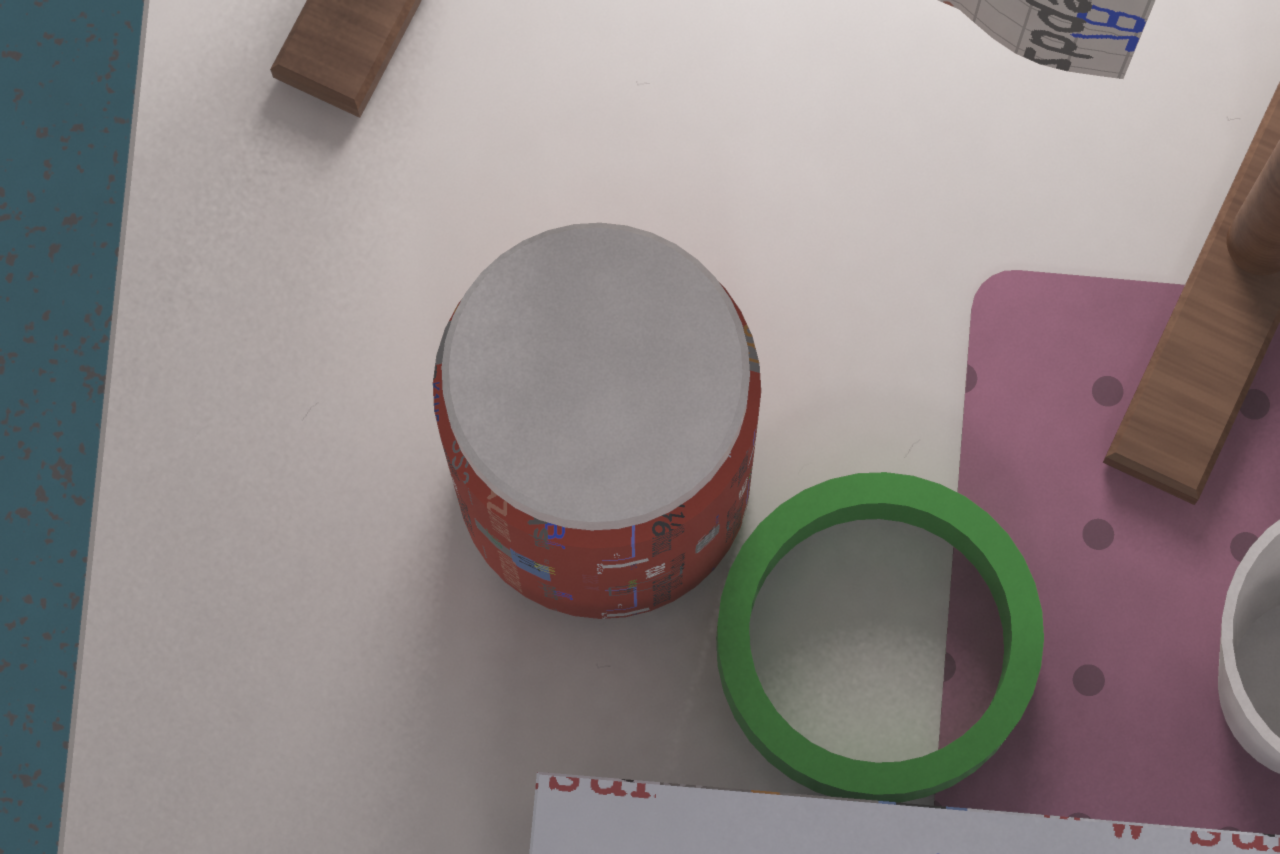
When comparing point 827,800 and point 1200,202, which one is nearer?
point 827,800

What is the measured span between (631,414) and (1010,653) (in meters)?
0.16

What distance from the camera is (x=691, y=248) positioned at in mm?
1058

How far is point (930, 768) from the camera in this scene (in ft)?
3.27

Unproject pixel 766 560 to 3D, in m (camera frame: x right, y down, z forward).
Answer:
(0.037, 0.039, 1.010)

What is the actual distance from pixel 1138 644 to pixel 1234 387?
0.268ft

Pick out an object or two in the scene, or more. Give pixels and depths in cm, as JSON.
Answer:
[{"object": "jar", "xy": [599, 418], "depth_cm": 90.7}]

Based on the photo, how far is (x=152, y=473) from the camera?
3.425 feet

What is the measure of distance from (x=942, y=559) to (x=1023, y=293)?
85mm

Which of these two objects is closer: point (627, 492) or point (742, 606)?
point (627, 492)

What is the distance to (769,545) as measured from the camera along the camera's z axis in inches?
39.81

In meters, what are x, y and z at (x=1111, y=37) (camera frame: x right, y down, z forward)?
(0.122, -0.101, 0.901)

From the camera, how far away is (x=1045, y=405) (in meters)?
1.04

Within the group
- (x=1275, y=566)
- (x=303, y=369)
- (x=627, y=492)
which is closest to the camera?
(x=627, y=492)

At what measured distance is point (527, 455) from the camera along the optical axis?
905 mm

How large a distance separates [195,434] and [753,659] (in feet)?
0.59

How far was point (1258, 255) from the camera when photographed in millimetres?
1023

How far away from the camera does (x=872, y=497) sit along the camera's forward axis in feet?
3.33
